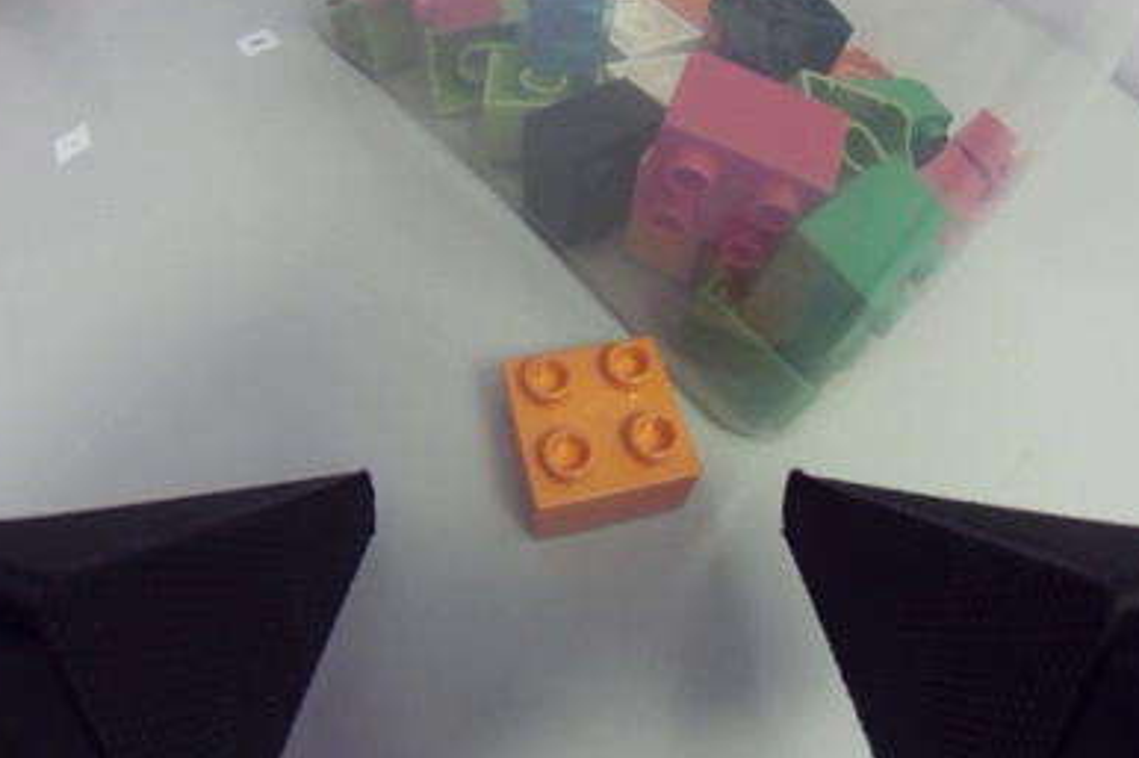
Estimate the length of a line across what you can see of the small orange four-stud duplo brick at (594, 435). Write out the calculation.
Physical size ≈ 3.0 cm
Edge pixels: (516, 451), (678, 419)
Size in the image = √((678 - 516)² + (451 - 419)²) = 165 px
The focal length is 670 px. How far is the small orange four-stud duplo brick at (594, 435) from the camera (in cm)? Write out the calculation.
Distance = focal length · physical size / size in the image = 670 · 3.0 / 165 = 12.2 cm
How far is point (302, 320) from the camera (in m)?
0.155
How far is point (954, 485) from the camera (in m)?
0.141
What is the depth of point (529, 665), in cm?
11.4
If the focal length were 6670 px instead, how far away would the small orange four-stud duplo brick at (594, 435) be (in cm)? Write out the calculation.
Distance = focal length · physical size / size in the image = 6670 · 3.0 / 165 = 121.3 cm
